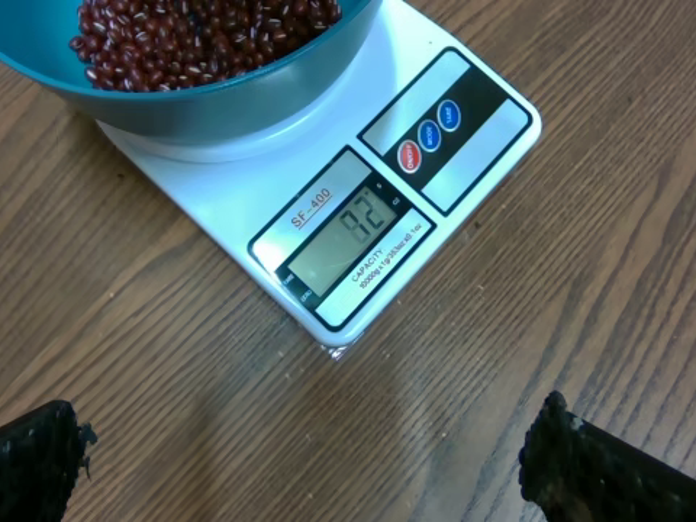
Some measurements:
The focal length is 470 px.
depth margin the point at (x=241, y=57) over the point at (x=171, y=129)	31 millimetres
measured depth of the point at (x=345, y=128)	219 millimetres
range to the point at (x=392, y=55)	228 millimetres
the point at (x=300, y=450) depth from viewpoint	204 millimetres
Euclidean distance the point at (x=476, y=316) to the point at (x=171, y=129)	153 millimetres
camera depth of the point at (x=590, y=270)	228 millimetres
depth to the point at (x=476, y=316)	221 millimetres
